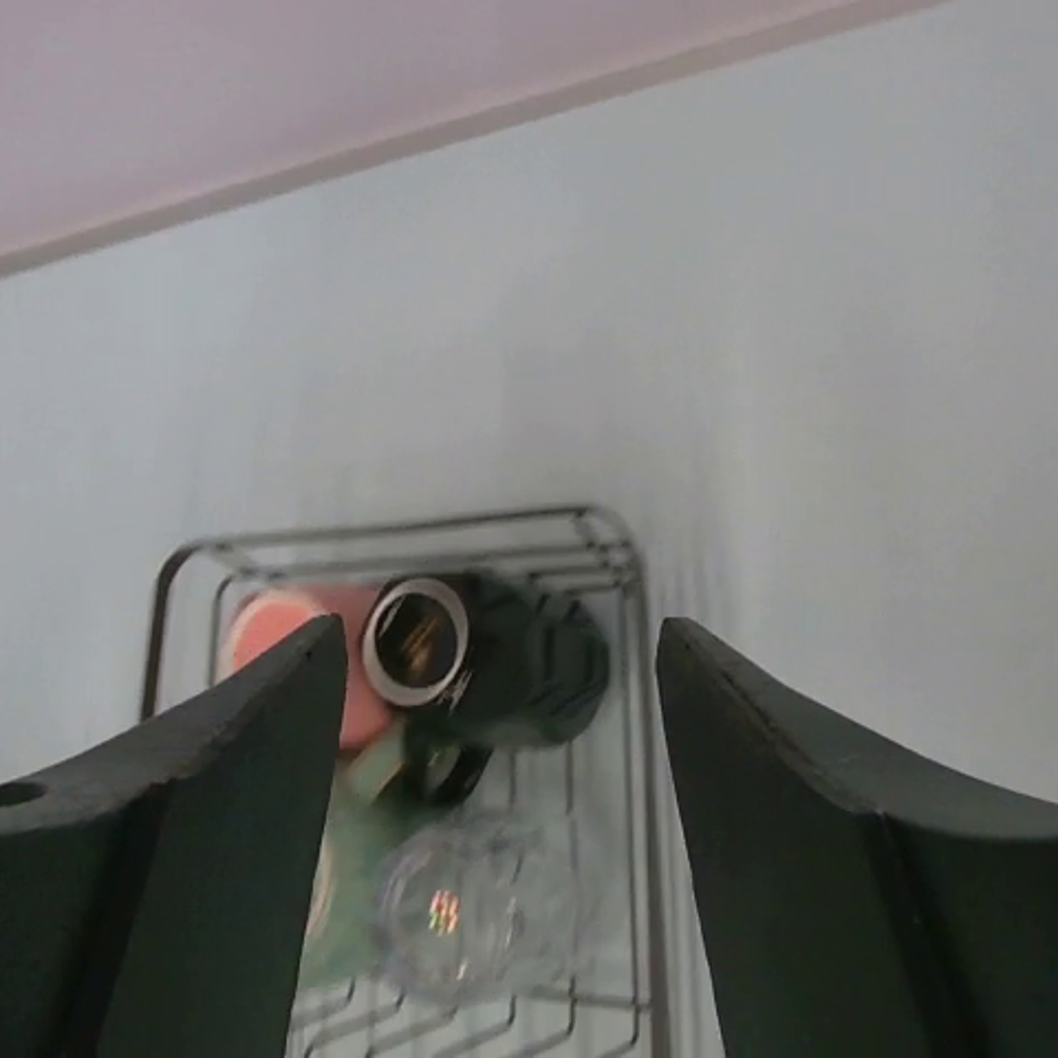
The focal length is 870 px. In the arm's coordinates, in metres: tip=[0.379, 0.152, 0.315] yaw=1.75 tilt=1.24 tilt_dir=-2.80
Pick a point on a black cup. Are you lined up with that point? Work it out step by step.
Black cup: at (466, 644)
Spot straight below the gripper: (772, 746)
Gap right in the image: about -0.089 m
Gap up in the image: about 0.031 m
Image right, in the arm's axes = (cos(yaw), sin(yaw)) = (cos(1.75), sin(1.75)) = (-0.178, 0.984)
Image up, in the arm's axes = (-sin(yaw), cos(yaw)) = (-0.984, -0.178)
Move = gap right * image right + gap up * image up = -0.089 * (-0.178, 0.984) + 0.031 * (-0.984, -0.178) = (-0.015, -0.093) m
Goal = tip + move = (0.379, 0.152) + (-0.015, -0.093) = (0.364, 0.059) m
Length of the move = sqrt((-0.015)^2 + (-0.093)^2) = 0.094 m
Lined up (within 0.02 m)? 0.094 >= 0.02, so no
